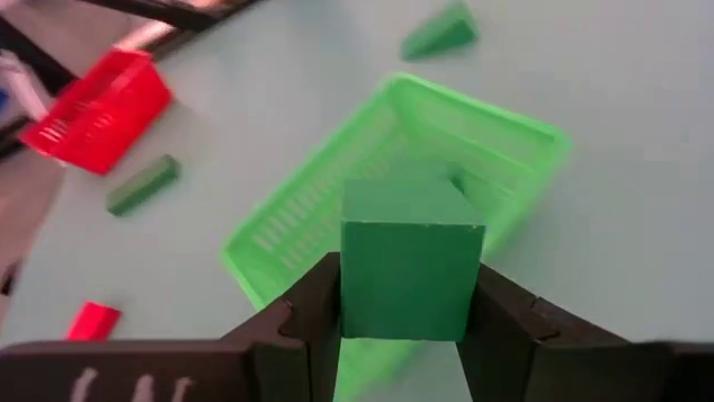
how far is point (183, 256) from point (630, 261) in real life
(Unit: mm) 295 millimeters.
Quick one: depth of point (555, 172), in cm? 21.1 centimeters.
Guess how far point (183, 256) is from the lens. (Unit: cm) 28.9 centimeters.
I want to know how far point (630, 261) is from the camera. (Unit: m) 0.174 meters.
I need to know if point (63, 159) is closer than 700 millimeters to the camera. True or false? True.
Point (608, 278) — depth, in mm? 173 millimeters.
